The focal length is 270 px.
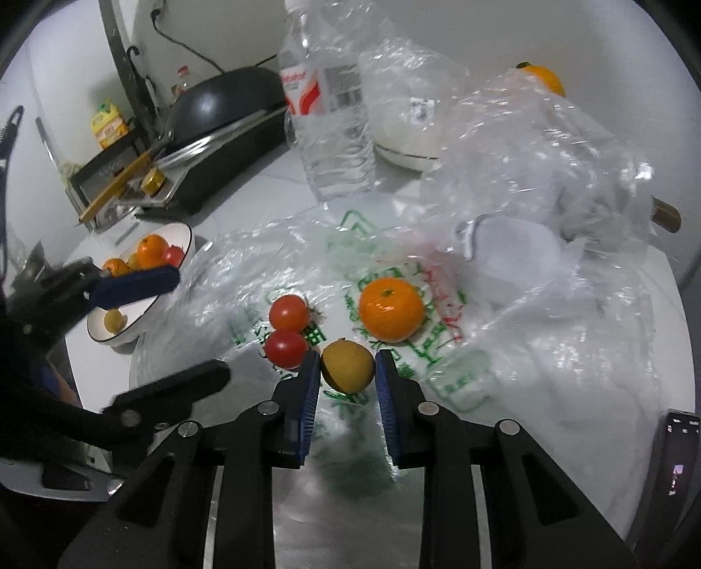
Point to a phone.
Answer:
(679, 460)

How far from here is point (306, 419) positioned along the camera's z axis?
0.262ft

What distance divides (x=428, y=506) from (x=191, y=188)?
410mm

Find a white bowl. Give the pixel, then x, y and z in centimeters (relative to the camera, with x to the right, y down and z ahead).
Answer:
(184, 232), at (-19.0, -6.2, 27.0)

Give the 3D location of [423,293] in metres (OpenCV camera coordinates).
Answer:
(0.053, 0.005, 0.181)

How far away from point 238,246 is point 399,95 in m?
0.24

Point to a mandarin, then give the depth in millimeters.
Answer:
[391, 310], 150 millimeters

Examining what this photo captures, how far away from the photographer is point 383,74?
0.774 ft

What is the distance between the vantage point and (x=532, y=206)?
0.386 ft

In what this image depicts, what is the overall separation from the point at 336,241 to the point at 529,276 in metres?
0.14

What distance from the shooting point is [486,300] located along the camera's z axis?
138 mm

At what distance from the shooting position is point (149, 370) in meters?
0.17

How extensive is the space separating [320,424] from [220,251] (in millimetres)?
138

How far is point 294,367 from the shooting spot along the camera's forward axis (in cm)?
15.9

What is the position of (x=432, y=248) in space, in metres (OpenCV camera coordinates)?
(0.046, -0.020, 0.139)

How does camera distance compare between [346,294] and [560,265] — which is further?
[346,294]

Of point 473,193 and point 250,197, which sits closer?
point 473,193

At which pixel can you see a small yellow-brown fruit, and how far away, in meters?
(348, 367), 0.112 meters

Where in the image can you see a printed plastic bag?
(394, 350)

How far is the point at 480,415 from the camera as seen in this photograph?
123mm

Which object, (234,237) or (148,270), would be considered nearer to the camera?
(148,270)

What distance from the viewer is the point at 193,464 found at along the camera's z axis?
0.171ft
